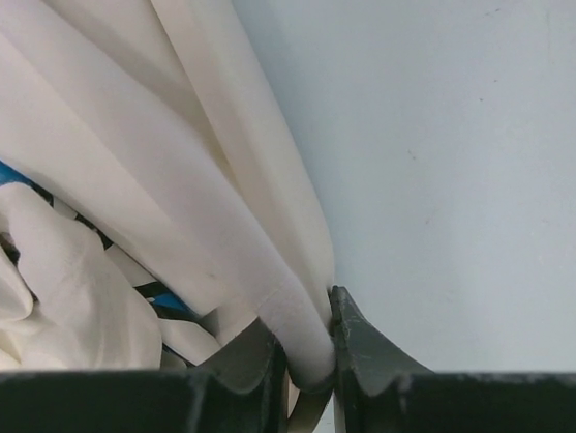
Operator: what depth is the cloth @ (113, 126) at
A. 16.3 cm B. 10.3 cm
Robot: B
Operator: Tell me if the cloth @ (113, 126) is further right than the fingers.
A. Yes B. No
Robot: B
